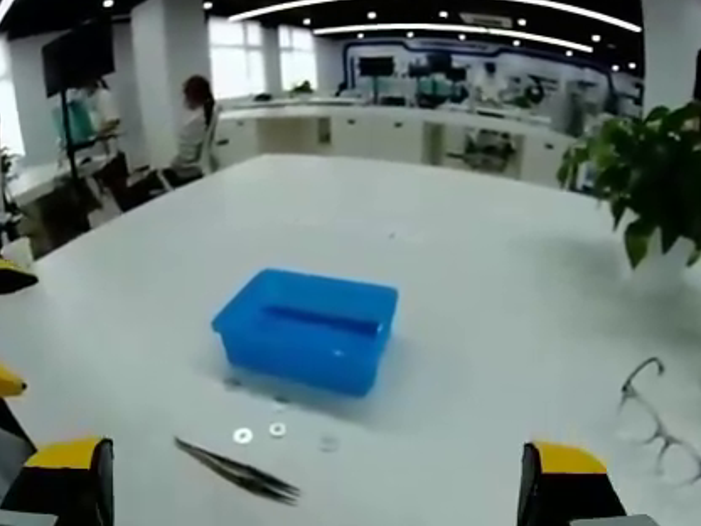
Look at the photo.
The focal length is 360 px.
Of the spot at pixel column 132, row 321 and the spot at pixel column 526, row 10, the camera is farther from the spot at pixel column 526, row 10.
Seen from the camera, of the spot at pixel column 172, row 498 and the blue container at column 307, row 327 the further one is the blue container at column 307, row 327.
The scene depth at the spot at pixel column 66, row 201 is 185.5 centimetres.
From the lens, the spot at pixel column 538, row 85 is about 472.9 centimetres away.
Measured in 3D, the distance from the spot at pixel column 66, row 201 to the blue container at column 307, row 327 is 243.0 centimetres.
The camera is separated from the spot at pixel column 54, row 368 by 31.4 centimetres.
The spot at pixel column 95, row 339 sits 36.8 centimetres from the camera.
Measured in 3D, the distance from the spot at pixel column 526, row 10 to the spot at pixel column 172, row 498 is 604.2 centimetres.
